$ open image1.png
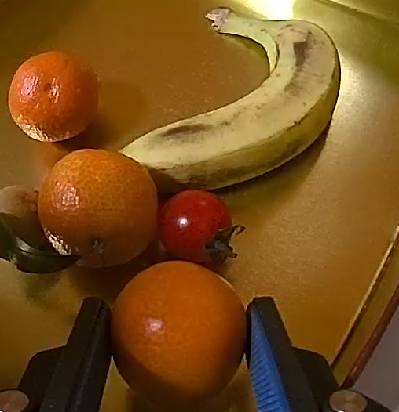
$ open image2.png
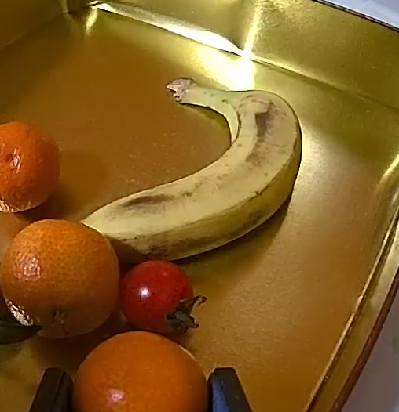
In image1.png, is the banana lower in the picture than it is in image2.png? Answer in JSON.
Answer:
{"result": "no"}
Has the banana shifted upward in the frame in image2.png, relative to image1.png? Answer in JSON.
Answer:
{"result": "no"}
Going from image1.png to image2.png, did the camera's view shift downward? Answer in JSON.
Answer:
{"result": "no"}
